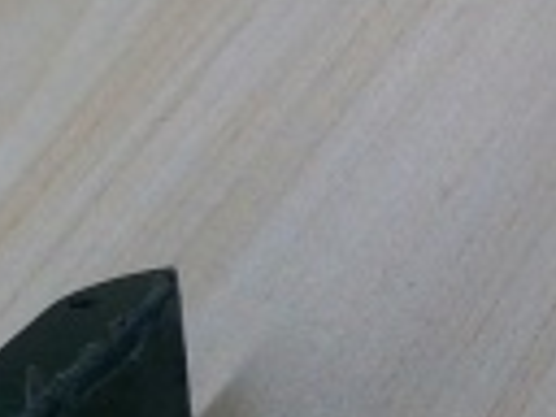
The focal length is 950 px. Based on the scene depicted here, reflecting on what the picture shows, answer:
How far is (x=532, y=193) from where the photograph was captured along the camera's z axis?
0.117 meters

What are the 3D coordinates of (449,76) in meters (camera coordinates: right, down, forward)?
(0.024, -0.018, 0.128)

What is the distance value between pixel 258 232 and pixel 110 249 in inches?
0.71

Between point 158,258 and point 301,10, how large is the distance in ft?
0.139

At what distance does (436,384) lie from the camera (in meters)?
0.106

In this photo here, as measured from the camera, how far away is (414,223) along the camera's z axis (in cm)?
11.7

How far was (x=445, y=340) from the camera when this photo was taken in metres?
0.109

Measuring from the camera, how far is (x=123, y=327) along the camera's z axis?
8.2 cm

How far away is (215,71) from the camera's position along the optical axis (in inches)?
5.31

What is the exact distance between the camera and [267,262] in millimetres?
118

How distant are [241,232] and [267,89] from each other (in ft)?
0.073

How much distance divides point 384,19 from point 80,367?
76mm

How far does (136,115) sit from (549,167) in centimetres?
5.5

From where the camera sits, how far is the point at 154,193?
126 millimetres

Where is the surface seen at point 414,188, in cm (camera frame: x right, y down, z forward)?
(1.8, -0.3, 12.0)

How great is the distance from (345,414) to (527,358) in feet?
0.072

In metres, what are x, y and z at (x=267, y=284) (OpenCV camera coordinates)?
(-0.001, 0.009, 0.117)

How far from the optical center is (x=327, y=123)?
0.127 m
